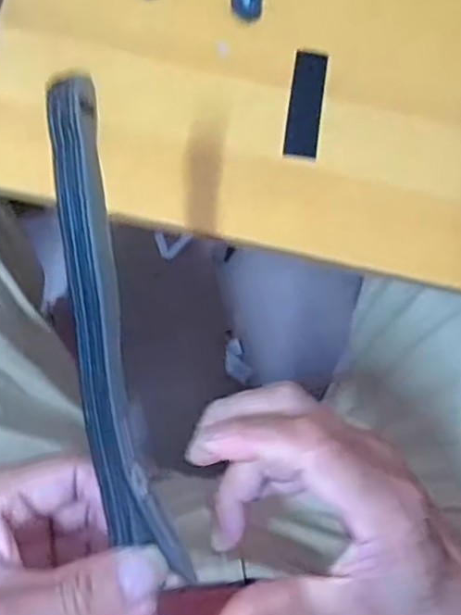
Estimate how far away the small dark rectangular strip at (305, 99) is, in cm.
37.9
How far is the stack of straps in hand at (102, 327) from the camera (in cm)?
24.8
